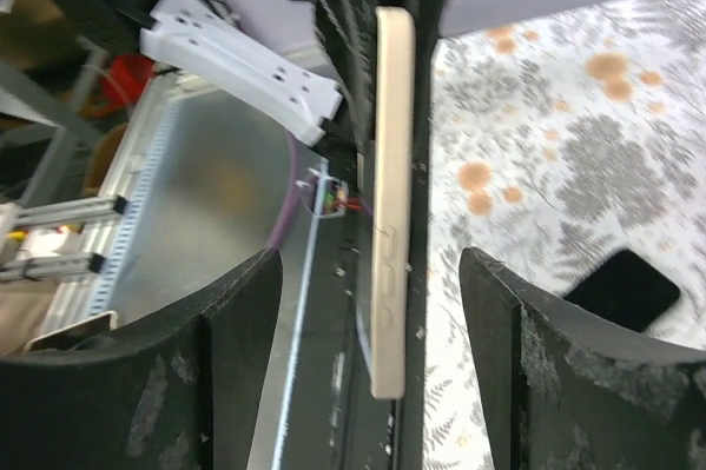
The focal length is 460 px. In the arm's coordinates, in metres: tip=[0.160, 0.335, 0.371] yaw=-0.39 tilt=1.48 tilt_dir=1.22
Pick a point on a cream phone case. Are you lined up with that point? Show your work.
Cream phone case: pixel (395, 97)
Where the gripper would land if it went straight down: (394, 296)
Gap right in the picture ≈ 0.016 m
Gap up in the picture ≈ 0.052 m
Picture right, in the arm's axes = (cos(yaw), sin(yaw)) = (cos(-0.39), sin(-0.39)) = (0.925, -0.380)
Picture up, in the arm's axes = (-sin(yaw), cos(yaw)) = (0.380, 0.925)
Move = gap right · picture right + gap up · picture up = 0.016 · (0.925, -0.380) + 0.052 · (0.380, 0.925) = (0.035, 0.042) m
Target = tip + move = (0.160, 0.335) + (0.035, 0.042) = (0.195, 0.377) m
Distance to move = √(0.035² + 0.042²) = 0.055 m
Lined up (within 0.02 m)? 0.055 ≥ 0.02, so no
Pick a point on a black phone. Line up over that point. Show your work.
Black phone: pixel (625, 291)
Where the gripper would land if it went straight down: (394, 296)
Gap right in the picture ≈ 0.136 m
Gap up in the picture ≈ 0.108 m
Picture right, in the arm's axes = (cos(yaw), sin(yaw)) = (cos(-0.39), sin(-0.39)) = (0.925, -0.380)
Picture up, in the arm's axes = (-sin(yaw), cos(yaw)) = (0.380, 0.925)
Move = gap right · picture right + gap up · picture up = 0.136 · (0.925, -0.380) + 0.108 · (0.380, 0.925) = (0.167, 0.048) m
Target = tip + move = (0.160, 0.335) + (0.167, 0.048) = (0.327, 0.383) m
Distance to move = √(0.167² + 0.048²) = 0.174 m
Lined up before moving (within 0.02 m)? 0.174 ≥ 0.02, so no
